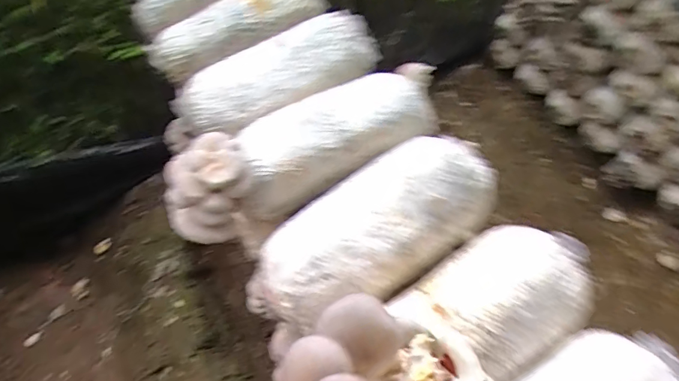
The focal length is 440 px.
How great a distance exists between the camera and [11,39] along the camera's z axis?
47.28 inches

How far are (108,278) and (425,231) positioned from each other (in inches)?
48.15

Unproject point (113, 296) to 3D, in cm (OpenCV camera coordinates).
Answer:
(-71.6, 33.6, 139.6)

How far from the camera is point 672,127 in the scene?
1.390m

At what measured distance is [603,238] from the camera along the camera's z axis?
1.520m

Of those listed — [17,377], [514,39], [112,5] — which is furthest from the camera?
[514,39]

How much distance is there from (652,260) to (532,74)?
820 mm

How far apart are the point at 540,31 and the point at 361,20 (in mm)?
1141

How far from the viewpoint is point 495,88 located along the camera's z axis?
190.8 centimetres

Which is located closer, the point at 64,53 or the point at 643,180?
the point at 64,53

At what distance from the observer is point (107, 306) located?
4.563 ft

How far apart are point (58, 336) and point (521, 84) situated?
1.943 meters

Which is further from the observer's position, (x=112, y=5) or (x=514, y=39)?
(x=514, y=39)

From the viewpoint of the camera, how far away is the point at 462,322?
482 mm

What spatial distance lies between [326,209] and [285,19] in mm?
417

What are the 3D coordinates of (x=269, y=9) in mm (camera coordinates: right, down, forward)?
(-139, -357, 867)

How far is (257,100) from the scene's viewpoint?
736 millimetres

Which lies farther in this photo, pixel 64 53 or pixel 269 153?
pixel 64 53

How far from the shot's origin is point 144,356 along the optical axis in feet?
4.195

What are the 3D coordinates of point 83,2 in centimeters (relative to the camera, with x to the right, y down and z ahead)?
(-74.4, -54.7, 128.2)

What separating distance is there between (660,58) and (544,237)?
1164mm

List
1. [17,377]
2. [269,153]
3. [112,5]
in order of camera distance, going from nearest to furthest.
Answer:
[269,153]
[112,5]
[17,377]

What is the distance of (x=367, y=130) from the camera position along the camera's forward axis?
2.151 feet
